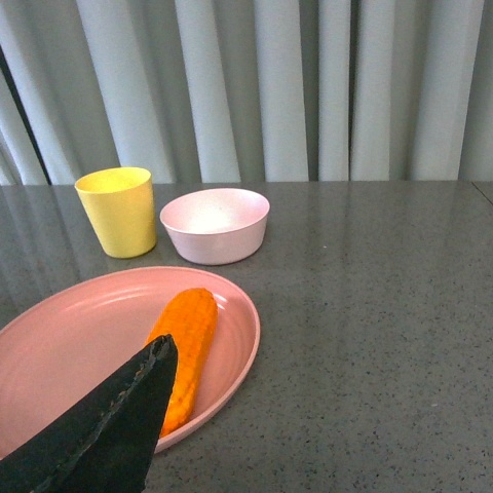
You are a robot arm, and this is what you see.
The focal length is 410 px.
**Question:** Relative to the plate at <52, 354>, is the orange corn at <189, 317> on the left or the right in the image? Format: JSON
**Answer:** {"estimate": "right"}

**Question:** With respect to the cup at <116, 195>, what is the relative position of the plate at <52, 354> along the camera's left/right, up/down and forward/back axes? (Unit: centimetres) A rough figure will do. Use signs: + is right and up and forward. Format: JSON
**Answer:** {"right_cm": -1, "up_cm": -14, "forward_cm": -9}

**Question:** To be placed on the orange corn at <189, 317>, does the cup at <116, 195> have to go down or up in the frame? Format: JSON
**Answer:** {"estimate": "down"}

